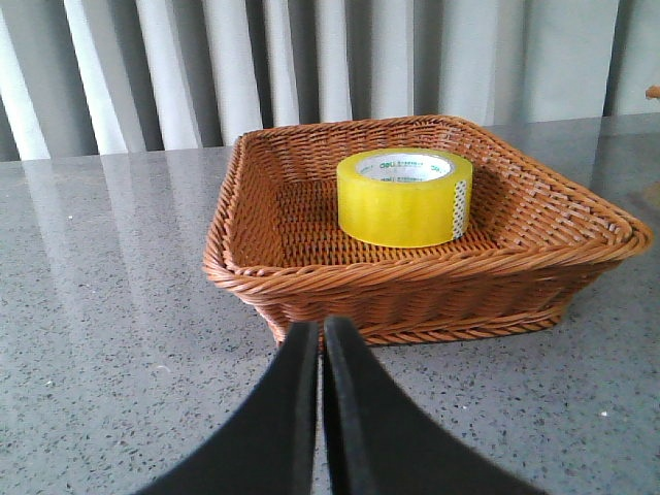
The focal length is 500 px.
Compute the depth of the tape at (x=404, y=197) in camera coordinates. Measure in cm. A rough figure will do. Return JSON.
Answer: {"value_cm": 38}
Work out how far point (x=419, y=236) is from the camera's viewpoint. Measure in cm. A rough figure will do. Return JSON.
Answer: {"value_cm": 40}
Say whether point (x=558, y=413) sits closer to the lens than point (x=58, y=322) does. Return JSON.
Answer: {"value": true}
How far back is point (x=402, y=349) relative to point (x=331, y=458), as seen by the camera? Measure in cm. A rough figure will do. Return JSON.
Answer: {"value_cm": 21}
